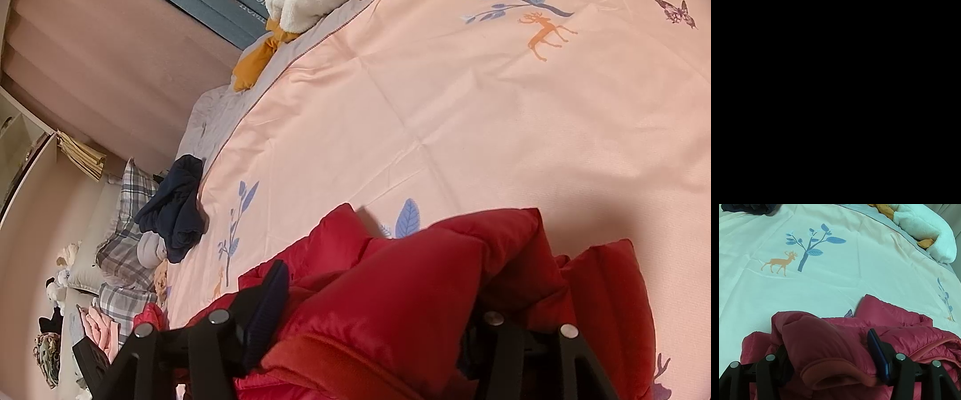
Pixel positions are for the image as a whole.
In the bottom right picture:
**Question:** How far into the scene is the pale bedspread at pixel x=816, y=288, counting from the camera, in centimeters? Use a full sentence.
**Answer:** The distance from the camera to the pale bedspread at pixel x=816, y=288 is 23.7 cm.

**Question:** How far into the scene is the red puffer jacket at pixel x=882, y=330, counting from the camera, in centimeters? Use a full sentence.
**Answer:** The distance from the camera to the red puffer jacket at pixel x=882, y=330 is 14.2 cm.

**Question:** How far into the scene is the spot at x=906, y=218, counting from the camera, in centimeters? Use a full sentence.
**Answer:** The distance from the camera to the spot at x=906, y=218 is 47.4 cm.

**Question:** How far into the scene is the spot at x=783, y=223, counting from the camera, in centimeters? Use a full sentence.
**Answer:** The distance from the camera to the spot at x=783, y=223 is 31.7 cm.

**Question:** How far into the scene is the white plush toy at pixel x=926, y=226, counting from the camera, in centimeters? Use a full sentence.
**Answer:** The distance from the camera to the white plush toy at pixel x=926, y=226 is 45.6 cm.

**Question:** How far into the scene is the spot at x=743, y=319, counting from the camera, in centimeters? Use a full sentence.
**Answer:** The distance from the camera to the spot at x=743, y=319 is 15.8 cm.

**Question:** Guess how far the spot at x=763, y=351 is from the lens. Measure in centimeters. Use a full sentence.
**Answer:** The spot at x=763, y=351 is at a depth of 11.2 cm.

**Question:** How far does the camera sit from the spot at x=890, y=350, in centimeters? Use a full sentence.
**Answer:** The spot at x=890, y=350 appears at a camera distance of 8.6 cm.

